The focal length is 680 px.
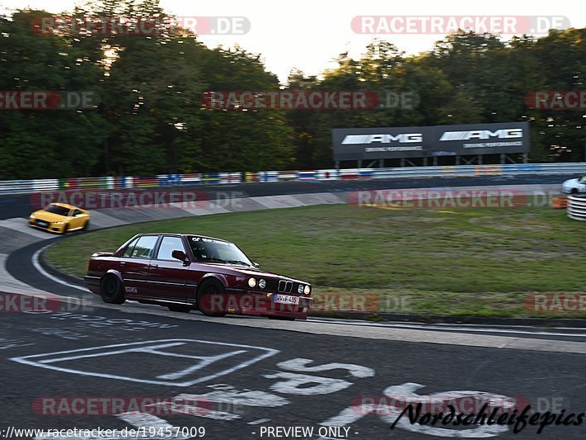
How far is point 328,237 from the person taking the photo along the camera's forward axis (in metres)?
24.3

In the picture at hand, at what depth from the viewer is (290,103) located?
64639 mm

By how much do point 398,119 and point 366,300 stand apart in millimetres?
49934

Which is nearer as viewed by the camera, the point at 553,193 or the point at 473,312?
the point at 473,312

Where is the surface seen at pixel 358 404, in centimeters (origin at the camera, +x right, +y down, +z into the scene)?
(54, 154, 570)

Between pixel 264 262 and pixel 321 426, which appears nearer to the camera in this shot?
pixel 321 426

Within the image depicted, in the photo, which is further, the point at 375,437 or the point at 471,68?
the point at 471,68

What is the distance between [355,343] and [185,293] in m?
3.76

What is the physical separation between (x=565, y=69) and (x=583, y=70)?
1696 millimetres

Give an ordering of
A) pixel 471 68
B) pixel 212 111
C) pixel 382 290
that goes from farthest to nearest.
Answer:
pixel 471 68
pixel 212 111
pixel 382 290

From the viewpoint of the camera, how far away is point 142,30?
172 ft

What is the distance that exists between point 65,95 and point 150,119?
7376 mm

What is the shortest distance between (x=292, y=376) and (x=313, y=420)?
1.40 metres

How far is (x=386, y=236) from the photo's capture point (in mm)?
24148

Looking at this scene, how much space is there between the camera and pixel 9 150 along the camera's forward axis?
44988 mm

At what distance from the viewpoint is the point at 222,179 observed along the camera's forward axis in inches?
1840

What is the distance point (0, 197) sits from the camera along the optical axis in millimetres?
35394

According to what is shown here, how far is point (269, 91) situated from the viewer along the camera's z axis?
196ft

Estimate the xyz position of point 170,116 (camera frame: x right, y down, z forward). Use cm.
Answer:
(-958, -804, 5352)

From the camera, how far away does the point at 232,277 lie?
1066 cm

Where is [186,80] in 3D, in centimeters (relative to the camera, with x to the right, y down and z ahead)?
(-832, -1091, 5365)

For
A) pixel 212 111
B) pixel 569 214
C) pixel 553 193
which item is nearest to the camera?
pixel 569 214

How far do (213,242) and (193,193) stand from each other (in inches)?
1108
